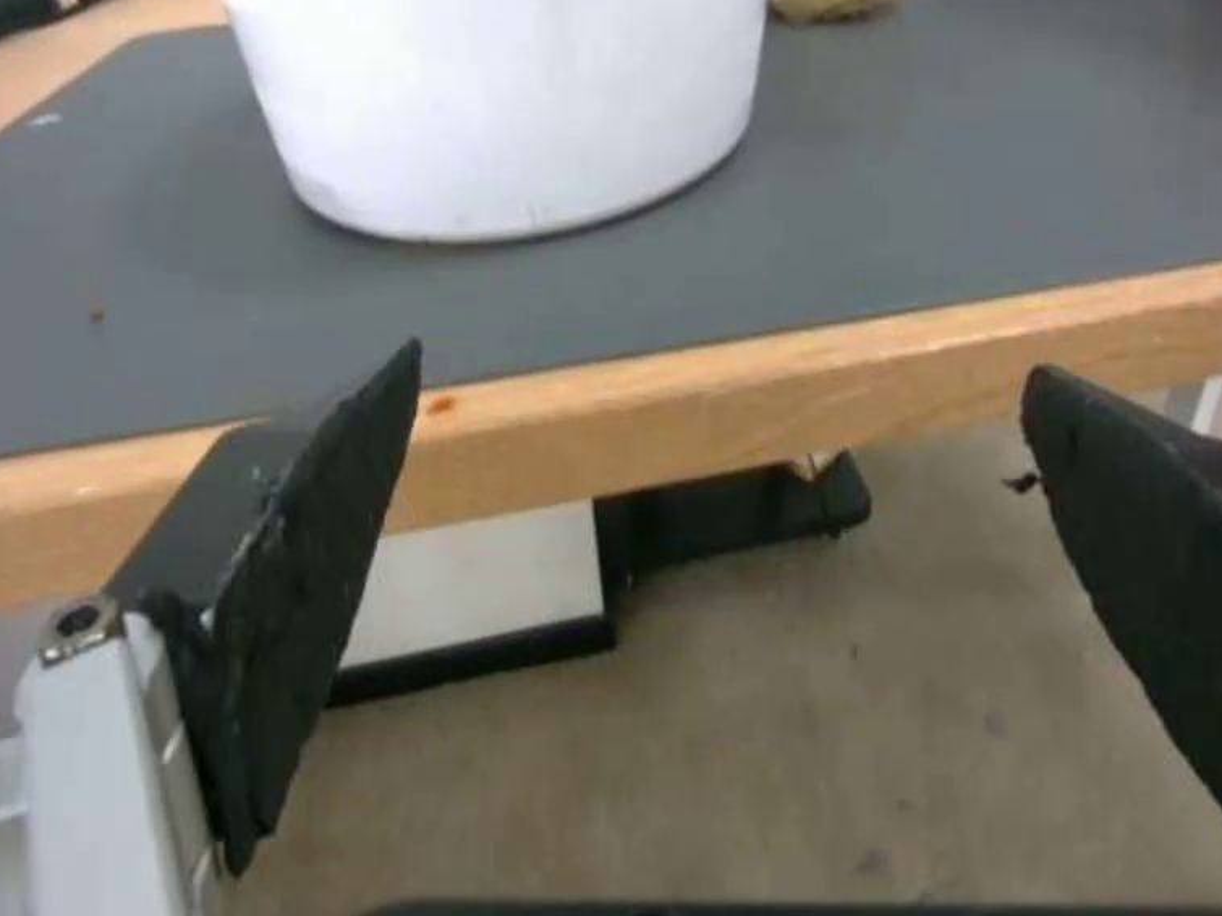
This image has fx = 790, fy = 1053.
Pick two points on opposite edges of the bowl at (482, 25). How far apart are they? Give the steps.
Actual size: about 18.1 cm
Edge pixels: (232, 25), (764, 25)
Size in pixels = 764 - 232 = 532 px
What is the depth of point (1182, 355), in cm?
22.4
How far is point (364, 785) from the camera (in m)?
1.027
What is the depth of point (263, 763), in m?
0.086
